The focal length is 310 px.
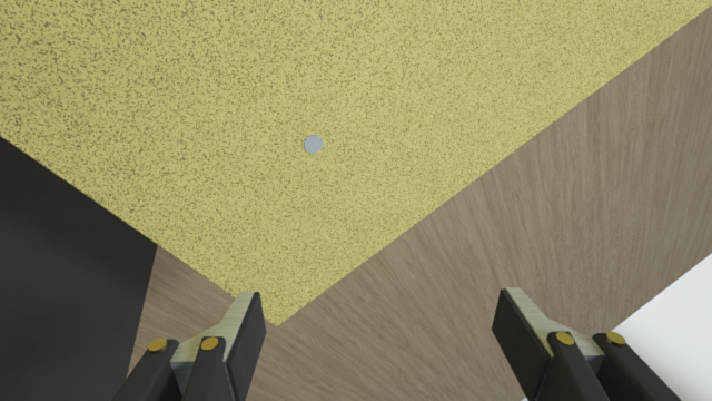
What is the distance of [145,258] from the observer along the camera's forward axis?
0.80 m

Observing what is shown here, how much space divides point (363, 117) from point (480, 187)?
58.40 inches

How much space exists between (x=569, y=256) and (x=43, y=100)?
9.685 ft

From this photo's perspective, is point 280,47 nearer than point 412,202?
Yes

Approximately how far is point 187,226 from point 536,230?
7.352 feet

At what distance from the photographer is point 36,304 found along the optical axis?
1.659 feet

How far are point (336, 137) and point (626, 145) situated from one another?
96.29 inches

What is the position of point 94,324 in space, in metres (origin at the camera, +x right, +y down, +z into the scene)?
(-0.477, 0.226, 0.570)

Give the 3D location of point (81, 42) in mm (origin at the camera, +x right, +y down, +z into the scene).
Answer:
(-210, -120, 239)

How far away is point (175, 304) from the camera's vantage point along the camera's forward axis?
4.319ft

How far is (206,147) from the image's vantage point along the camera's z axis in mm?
308

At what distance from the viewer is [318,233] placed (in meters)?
0.41

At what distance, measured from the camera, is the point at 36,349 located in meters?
0.47

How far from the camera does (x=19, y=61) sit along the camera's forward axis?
232 mm

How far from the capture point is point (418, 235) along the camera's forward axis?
1.68 meters

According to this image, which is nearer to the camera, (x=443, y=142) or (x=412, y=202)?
(x=443, y=142)

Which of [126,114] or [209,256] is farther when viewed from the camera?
[209,256]
